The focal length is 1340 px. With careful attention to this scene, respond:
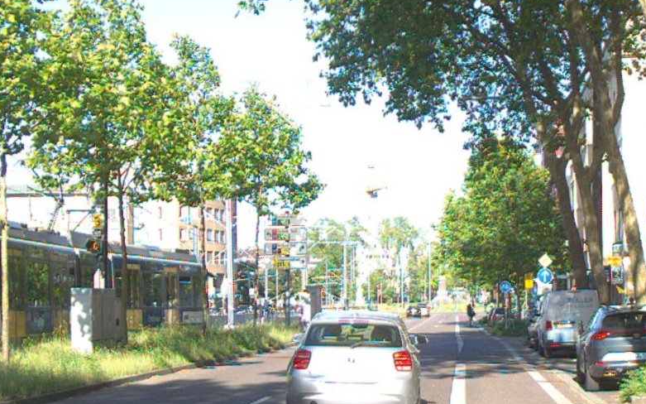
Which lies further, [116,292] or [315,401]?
[116,292]

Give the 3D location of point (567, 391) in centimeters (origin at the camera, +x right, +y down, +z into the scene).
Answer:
(449, 331, 2428)

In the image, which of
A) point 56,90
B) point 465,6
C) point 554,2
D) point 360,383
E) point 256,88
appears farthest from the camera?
point 256,88

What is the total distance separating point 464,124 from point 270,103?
7.51 m

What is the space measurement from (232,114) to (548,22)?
397 inches

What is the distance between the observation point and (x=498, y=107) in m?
51.1

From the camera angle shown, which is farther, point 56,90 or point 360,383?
point 56,90

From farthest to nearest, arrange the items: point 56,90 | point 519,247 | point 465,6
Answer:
1. point 519,247
2. point 465,6
3. point 56,90

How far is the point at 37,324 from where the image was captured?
35317 mm

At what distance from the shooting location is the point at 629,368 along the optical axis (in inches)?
932

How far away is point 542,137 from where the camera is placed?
1838 inches

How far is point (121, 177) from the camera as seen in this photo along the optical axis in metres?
32.2

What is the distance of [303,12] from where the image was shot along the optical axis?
122 feet

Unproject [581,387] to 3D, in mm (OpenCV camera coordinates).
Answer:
(4942, 3359, 25167)

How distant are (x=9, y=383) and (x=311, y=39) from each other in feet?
62.8

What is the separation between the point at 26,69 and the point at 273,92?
28761mm

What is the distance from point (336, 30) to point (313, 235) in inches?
822

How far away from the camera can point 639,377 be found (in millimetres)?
21160

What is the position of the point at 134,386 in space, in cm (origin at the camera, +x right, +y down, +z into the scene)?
(-343, 321, 2439)

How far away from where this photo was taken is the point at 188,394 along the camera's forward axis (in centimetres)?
2234

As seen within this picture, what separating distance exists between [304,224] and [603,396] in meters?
34.7

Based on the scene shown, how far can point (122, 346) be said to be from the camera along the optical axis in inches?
1259
